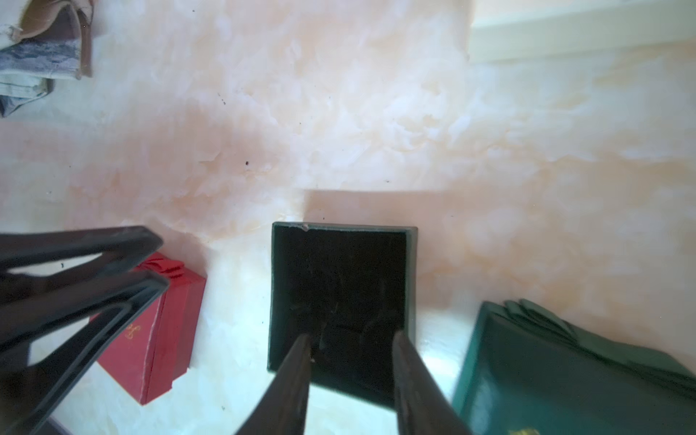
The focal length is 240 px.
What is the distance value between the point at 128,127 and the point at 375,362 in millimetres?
308

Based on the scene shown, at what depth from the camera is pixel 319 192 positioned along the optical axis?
0.547 ft

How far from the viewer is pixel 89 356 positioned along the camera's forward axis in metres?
0.092

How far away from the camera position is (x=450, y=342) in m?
0.135

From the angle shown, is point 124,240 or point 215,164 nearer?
point 124,240

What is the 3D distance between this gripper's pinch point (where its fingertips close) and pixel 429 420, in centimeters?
4.0

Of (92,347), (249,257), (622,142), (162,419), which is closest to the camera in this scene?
(92,347)

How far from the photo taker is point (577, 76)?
0.391 ft

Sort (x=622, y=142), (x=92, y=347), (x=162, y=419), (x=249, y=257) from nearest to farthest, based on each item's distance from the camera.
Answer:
(x=92, y=347) < (x=622, y=142) < (x=249, y=257) < (x=162, y=419)

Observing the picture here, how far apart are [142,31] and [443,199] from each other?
325 mm

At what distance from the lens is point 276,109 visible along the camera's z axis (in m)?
0.182

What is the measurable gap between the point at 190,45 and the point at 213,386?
273mm

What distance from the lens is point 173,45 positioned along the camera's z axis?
226 mm

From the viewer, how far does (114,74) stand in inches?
10.20

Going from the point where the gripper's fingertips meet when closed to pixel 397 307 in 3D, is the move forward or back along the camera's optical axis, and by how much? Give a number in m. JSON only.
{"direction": "forward", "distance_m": 0.018}

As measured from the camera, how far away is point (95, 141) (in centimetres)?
26.9

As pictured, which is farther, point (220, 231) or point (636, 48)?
point (220, 231)

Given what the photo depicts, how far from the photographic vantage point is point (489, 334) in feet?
0.365

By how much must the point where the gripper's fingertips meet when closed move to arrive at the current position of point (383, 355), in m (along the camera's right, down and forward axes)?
(0.015, 0.013, 0.018)

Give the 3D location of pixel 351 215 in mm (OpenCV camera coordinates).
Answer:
(2, 3, 158)

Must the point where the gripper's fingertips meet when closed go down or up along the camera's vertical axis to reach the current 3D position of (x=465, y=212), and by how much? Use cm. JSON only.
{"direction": "up", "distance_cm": 5.0}

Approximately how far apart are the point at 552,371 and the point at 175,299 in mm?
227

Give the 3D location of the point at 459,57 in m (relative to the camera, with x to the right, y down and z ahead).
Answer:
(0.063, -0.081, 0.138)

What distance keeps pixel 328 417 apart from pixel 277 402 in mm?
122

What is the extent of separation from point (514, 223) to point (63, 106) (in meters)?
0.483

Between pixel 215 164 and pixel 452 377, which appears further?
pixel 215 164

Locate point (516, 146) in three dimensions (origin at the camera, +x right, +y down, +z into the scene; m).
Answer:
(0.087, -0.031, 0.127)
